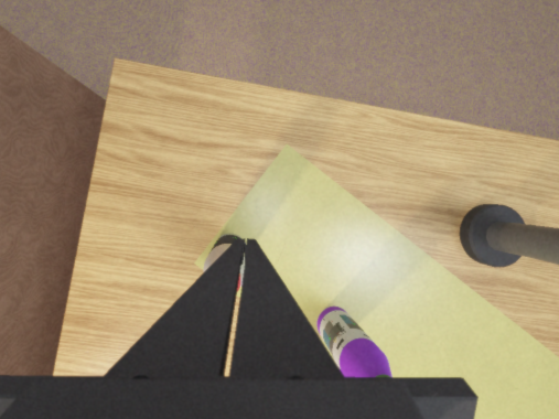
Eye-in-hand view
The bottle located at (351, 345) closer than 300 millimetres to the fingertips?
yep
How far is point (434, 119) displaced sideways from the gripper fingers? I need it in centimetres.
Close to 26.6 centimetres to the right.
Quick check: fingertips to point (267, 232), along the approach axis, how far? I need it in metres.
0.224 metres in the pointing direction.
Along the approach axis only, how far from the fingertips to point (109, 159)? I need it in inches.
Approximately 9.2 inches.
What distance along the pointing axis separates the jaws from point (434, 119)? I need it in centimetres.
Point (434, 119) is 28.4 centimetres ahead.
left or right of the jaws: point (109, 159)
For point (109, 159), it's left.
